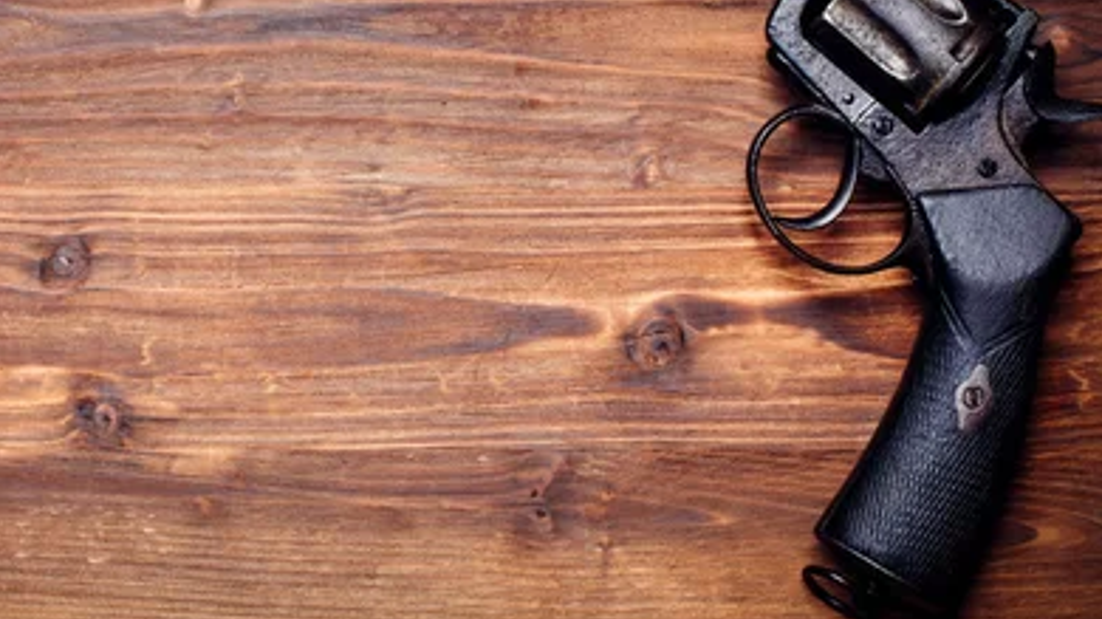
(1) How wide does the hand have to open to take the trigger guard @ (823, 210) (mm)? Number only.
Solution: 33
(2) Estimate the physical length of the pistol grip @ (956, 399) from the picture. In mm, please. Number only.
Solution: 102
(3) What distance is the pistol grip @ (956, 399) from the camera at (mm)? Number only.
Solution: 392
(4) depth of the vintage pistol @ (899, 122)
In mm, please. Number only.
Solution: 398
